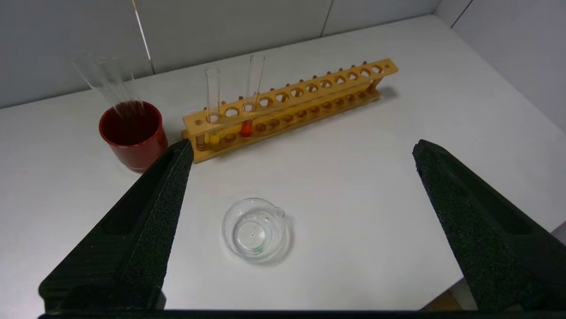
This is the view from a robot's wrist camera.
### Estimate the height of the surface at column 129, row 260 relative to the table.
About 36.2 centimeters.

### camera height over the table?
About 43.9 centimeters.

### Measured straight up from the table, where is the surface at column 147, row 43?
About 7.0 centimeters.

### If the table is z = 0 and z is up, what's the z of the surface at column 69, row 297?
About 36.6 centimeters.

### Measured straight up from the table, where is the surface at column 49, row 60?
About 7.2 centimeters.

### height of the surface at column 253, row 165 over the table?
About 0.0 centimeters.

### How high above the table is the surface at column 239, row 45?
About 2.3 centimeters.

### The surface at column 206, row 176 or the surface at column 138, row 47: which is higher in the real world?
The surface at column 138, row 47.

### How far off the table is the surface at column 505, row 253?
About 37.4 centimeters.

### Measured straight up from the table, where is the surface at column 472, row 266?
About 35.9 centimeters.

